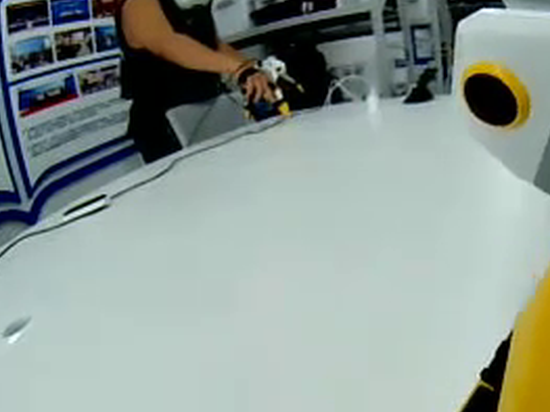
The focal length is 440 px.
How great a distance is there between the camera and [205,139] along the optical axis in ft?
4.98

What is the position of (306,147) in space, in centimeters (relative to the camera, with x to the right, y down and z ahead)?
(5.7, -11.4, 86.2)

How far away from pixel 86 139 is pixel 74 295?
205.9cm

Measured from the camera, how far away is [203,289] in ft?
1.13

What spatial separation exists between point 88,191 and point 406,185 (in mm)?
2132

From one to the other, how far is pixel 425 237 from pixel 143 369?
23.2 centimetres

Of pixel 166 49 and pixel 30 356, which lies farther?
pixel 166 49

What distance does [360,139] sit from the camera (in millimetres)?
827

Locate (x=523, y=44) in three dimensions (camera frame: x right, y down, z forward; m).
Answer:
(0.074, -0.057, 0.122)

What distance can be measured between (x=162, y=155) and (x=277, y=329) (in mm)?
1313

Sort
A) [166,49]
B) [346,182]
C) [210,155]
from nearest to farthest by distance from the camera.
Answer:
[346,182], [210,155], [166,49]

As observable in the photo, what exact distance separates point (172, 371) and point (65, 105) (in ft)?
7.42

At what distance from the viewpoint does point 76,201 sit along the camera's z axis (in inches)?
39.99

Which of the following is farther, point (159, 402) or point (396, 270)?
point (396, 270)

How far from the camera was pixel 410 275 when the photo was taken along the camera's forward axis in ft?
0.93

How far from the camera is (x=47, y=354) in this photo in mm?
320

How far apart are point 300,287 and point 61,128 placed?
7.239 feet

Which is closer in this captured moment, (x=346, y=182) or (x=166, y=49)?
(x=346, y=182)

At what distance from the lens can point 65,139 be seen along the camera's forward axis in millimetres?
2144

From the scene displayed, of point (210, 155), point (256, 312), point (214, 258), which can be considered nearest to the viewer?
point (256, 312)

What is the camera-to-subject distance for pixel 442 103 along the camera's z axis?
1.25 meters

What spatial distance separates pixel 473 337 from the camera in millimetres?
203

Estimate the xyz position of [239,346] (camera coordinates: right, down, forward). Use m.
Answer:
(-0.023, 0.081, 0.254)
